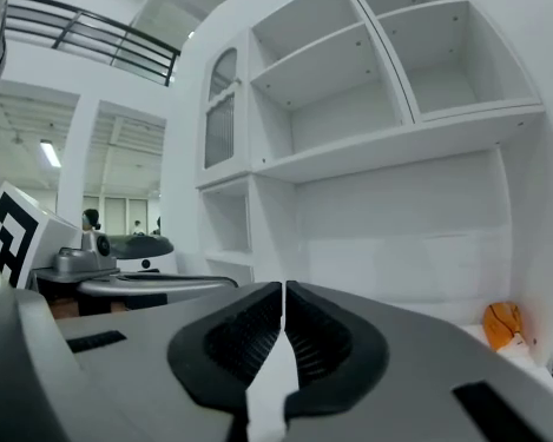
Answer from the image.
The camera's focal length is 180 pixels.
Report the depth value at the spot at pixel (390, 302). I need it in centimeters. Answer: 50.1 cm
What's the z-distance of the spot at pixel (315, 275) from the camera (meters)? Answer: 0.671 m
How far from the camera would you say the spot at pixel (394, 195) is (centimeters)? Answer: 48.6 cm
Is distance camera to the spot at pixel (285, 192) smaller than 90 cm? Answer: yep
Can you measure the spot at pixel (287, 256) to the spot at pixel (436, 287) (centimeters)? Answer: 49.0 cm
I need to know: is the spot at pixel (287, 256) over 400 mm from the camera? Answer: yep
